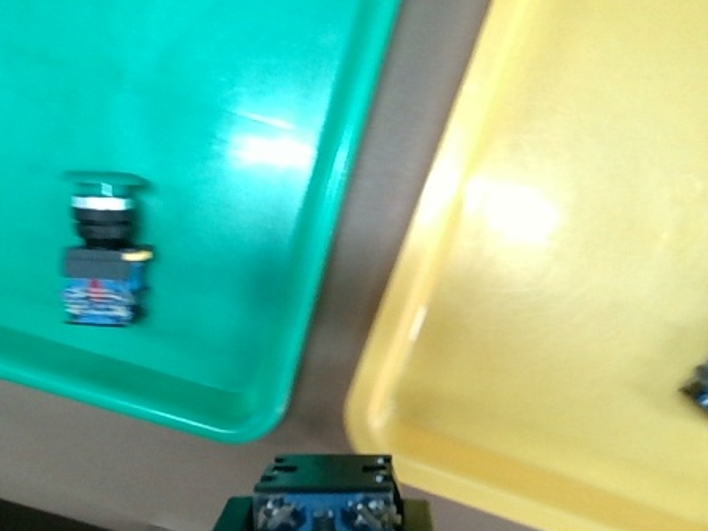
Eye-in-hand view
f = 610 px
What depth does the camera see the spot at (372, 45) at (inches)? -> 12.0 in
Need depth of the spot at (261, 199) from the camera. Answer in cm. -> 33.4 cm
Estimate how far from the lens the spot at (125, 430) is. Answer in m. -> 0.348 m
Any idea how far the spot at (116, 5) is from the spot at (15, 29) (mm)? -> 55 mm
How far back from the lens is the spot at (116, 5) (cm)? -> 33.0 cm
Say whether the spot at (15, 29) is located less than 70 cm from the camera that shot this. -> yes
